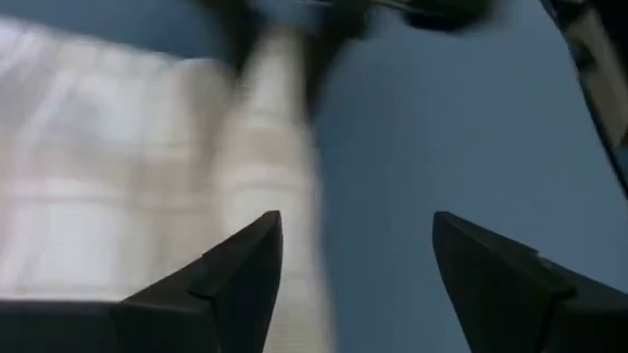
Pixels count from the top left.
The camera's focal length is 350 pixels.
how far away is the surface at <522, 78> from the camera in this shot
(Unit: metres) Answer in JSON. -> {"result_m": 0.336}
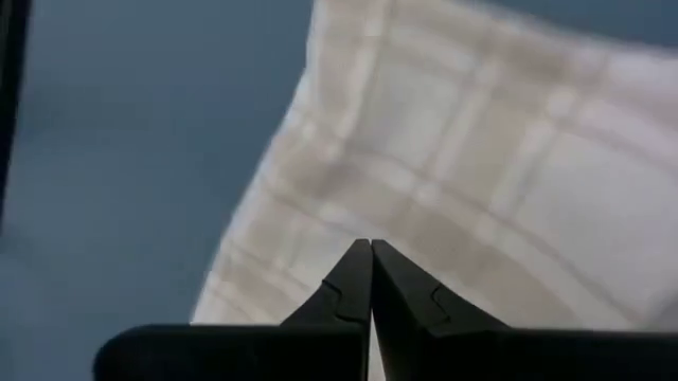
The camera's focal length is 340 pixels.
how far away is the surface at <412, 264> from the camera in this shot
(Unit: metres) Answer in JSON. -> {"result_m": 0.086}
